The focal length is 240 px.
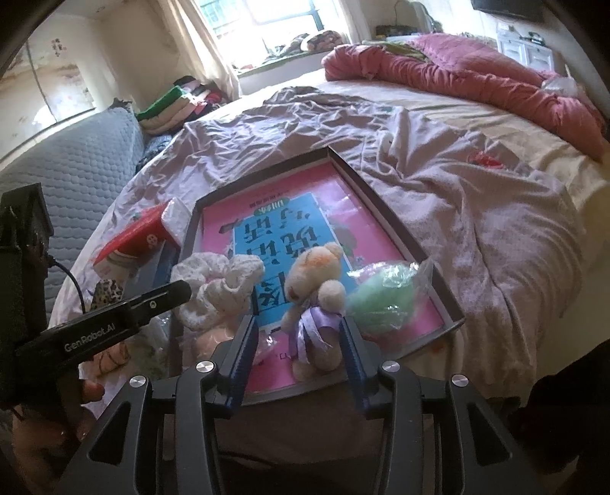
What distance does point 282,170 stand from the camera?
339 millimetres

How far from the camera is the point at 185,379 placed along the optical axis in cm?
6.7

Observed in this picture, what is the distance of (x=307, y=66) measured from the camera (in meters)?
2.167

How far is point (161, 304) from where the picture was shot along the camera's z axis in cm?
14.5

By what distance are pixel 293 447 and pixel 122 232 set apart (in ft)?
1.191

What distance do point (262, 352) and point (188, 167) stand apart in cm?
59.8

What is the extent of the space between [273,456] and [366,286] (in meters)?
0.164

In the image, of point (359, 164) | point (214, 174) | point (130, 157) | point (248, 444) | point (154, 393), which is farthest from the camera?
point (130, 157)

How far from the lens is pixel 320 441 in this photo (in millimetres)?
148

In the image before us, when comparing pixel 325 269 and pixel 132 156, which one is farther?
pixel 132 156

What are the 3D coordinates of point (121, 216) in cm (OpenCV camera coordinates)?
(-55.6, -13.7, 56.5)

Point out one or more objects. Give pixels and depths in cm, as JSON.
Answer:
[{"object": "bear", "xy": [317, 289], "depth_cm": 16.2}]

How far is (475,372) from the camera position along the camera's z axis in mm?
140

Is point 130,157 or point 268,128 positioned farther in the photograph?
point 130,157

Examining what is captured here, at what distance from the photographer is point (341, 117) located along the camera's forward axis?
1.538 feet

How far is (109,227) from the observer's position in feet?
1.783

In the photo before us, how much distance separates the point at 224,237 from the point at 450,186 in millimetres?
282

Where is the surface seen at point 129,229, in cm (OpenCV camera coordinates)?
(-25.2, -4.6, 27.8)
